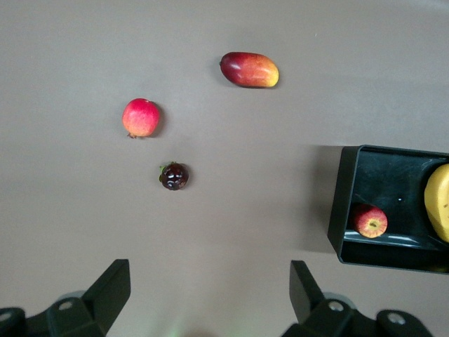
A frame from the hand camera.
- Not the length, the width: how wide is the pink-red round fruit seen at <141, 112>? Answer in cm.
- 7.2 cm
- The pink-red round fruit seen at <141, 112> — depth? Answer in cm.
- 54.8 cm
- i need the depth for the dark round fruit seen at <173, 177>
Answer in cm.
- 58.5 cm
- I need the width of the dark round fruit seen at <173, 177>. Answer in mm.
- 57 mm
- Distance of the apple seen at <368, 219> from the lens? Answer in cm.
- 56.6 cm
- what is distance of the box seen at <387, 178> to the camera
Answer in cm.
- 61.5 cm
